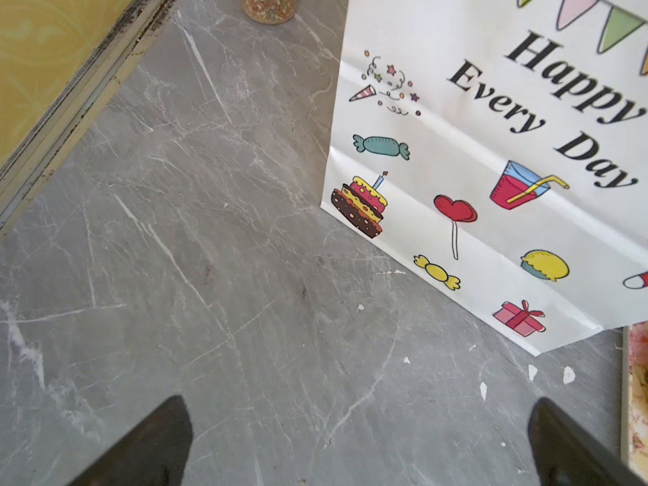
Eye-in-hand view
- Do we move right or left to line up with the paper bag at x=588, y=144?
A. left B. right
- B
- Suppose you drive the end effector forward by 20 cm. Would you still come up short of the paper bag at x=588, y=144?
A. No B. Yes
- A
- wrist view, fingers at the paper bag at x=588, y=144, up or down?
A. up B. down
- A
